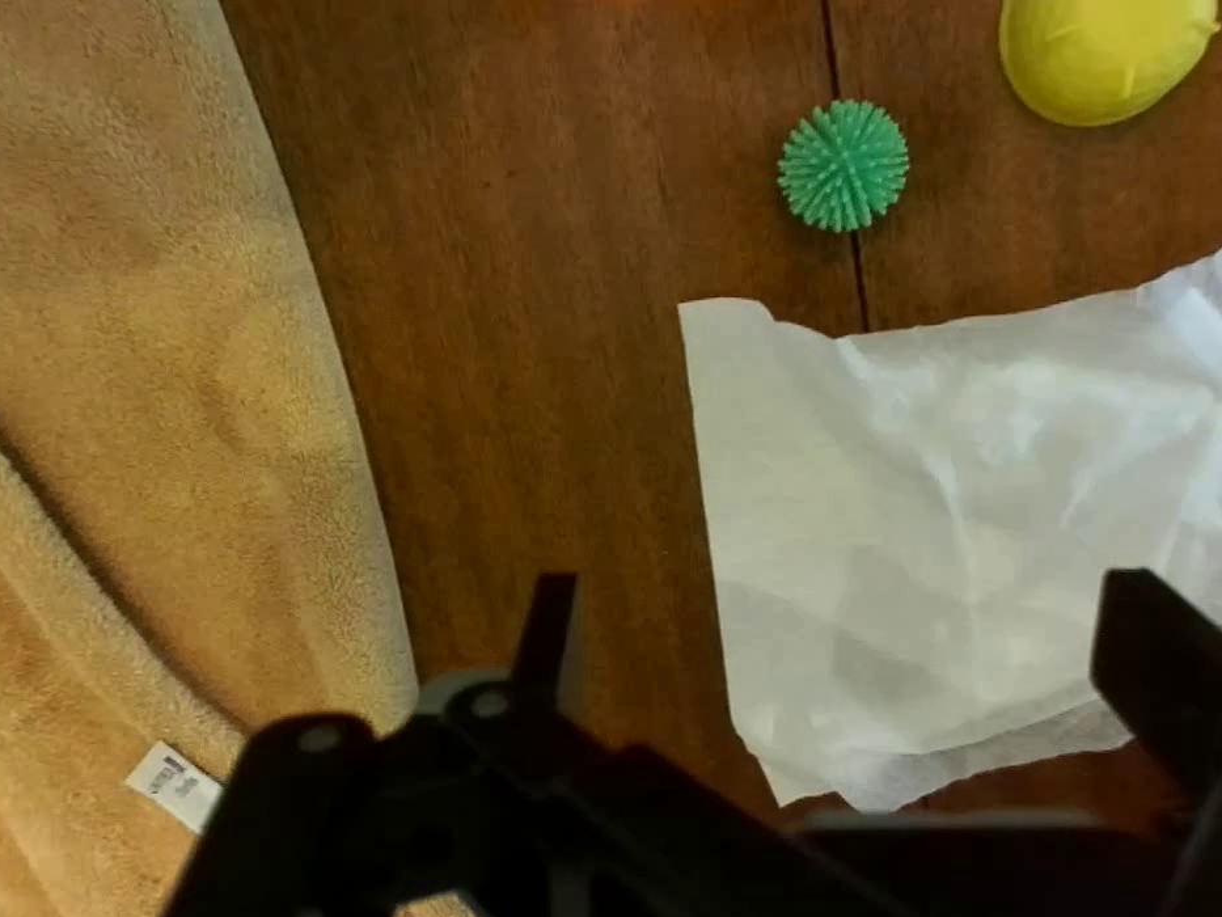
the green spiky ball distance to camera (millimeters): 291
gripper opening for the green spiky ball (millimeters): 38
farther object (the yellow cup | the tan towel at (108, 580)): tan towel
